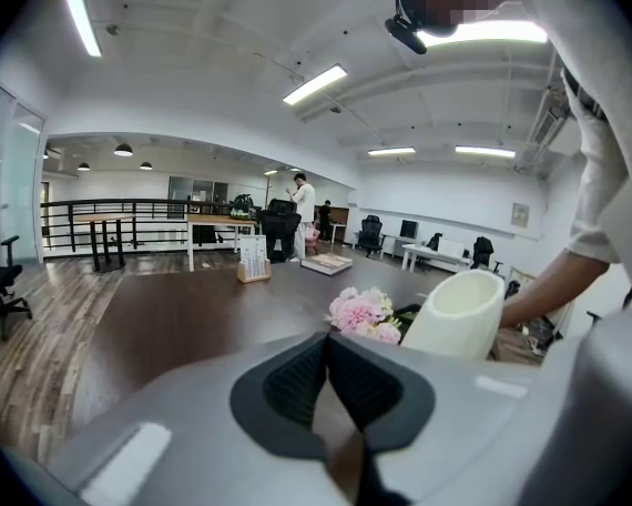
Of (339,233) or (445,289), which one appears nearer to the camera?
(445,289)

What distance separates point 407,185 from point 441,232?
1.664 meters

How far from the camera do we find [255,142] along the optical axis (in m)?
3.024

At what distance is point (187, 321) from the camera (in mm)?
283

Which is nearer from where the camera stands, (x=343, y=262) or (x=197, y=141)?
(x=343, y=262)

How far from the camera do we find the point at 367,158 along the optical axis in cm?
491.6

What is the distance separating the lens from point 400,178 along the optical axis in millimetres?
4397

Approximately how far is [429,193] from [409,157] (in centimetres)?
117.2

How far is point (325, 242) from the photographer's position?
19.305 feet

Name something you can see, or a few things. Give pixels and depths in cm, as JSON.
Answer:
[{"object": "person", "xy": [303, 205], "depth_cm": 305.3}, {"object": "vase", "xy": [461, 314], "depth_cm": 8.5}, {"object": "flowers", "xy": [364, 312], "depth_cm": 27.5}]

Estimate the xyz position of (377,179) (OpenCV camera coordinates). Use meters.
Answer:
(1.982, -2.390, 4.927)

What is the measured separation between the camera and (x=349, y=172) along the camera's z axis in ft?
16.561

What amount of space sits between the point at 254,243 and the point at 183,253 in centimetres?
323.8

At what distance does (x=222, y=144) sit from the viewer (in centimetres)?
262.8

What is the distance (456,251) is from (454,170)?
10.881 ft

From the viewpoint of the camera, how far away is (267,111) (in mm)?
2932

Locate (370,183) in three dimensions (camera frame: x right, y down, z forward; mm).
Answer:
(1811, -2302, 5117)

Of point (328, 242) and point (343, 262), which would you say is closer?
point (343, 262)
